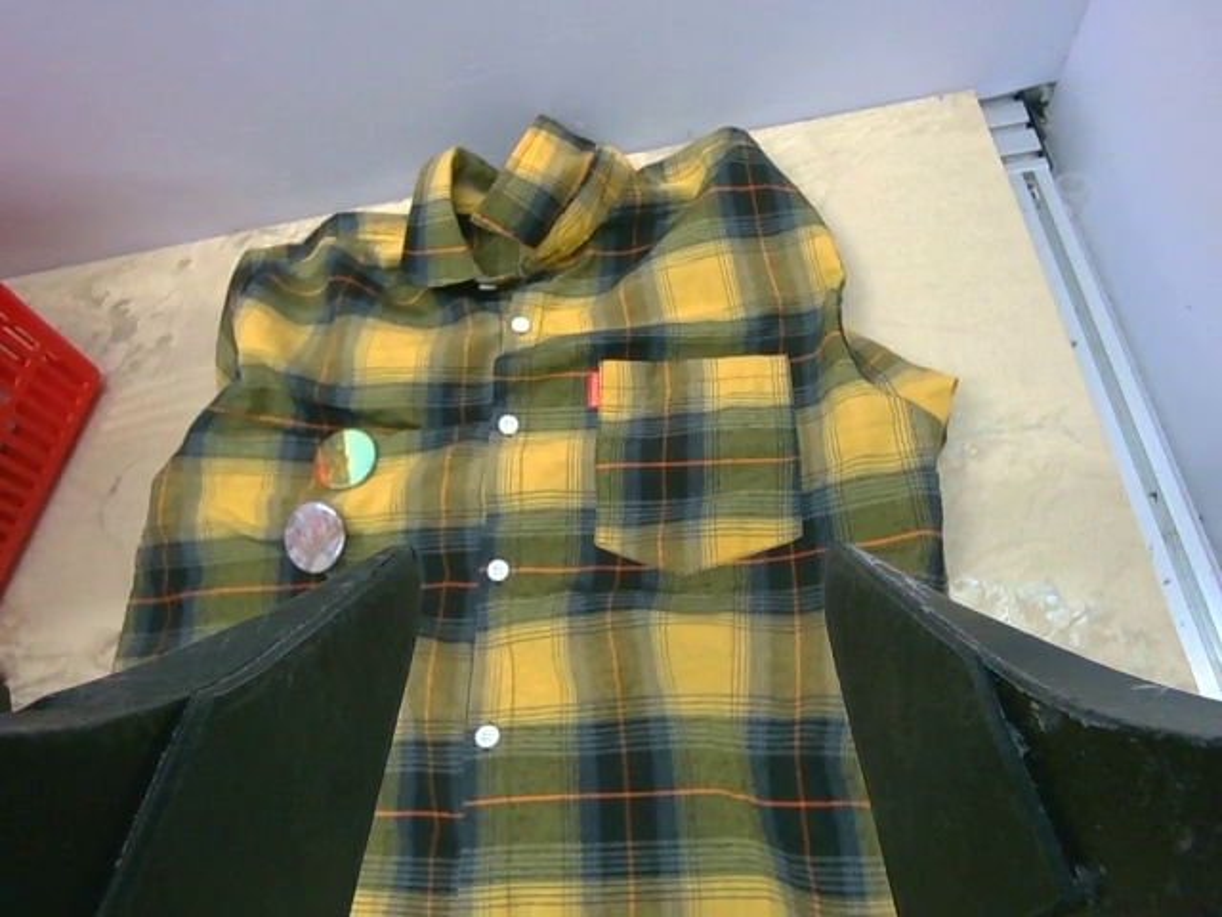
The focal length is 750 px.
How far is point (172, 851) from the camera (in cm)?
7.0
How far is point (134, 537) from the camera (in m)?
0.53
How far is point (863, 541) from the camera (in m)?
0.40
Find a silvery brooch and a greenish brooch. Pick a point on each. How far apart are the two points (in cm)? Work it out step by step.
Silvery brooch: at (316, 539), depth ≈ 46.6 cm
Greenish brooch: at (346, 461), depth ≈ 49.2 cm
Offset across the image ≈ 5.0 cm
Depth offset = 49.2 − 46.6 = 2.6 cm
Total distance = √(offset across the image² + depth offset²) = √(5.0² + 2.6²) = 5.6 cm
